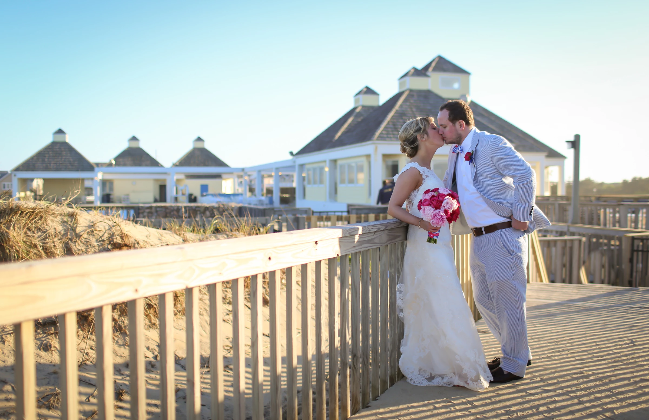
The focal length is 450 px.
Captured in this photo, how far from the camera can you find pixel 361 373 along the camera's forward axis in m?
3.16

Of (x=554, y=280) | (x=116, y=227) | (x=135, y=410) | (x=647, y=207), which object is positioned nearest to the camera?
(x=135, y=410)

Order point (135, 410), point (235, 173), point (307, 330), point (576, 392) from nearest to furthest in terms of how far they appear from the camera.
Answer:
point (135, 410)
point (307, 330)
point (576, 392)
point (235, 173)

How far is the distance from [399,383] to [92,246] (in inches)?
125

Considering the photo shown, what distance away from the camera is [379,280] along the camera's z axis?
3430mm

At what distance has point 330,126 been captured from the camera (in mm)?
30578

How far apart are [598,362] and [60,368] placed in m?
4.01

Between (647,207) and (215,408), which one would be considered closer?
(215,408)

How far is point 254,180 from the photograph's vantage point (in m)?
62.2

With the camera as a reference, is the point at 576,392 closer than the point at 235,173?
Yes

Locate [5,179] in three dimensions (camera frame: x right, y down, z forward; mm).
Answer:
(-39391, -3824, 55156)

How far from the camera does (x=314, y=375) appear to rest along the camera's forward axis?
4.46m

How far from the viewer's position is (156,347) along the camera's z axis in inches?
153

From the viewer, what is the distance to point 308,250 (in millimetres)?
2527

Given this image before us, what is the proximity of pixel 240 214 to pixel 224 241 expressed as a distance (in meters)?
14.0

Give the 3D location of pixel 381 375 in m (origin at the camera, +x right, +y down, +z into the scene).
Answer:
(0.42, 1.23, 3.31)

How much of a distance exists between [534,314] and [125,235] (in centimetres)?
480

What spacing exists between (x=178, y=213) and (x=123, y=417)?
1797cm

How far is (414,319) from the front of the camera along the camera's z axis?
134 inches

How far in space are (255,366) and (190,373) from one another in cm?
42

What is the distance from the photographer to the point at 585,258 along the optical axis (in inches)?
390

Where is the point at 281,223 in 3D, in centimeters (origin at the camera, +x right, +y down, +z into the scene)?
(-85, 26, 890)

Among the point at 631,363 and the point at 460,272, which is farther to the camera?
the point at 460,272
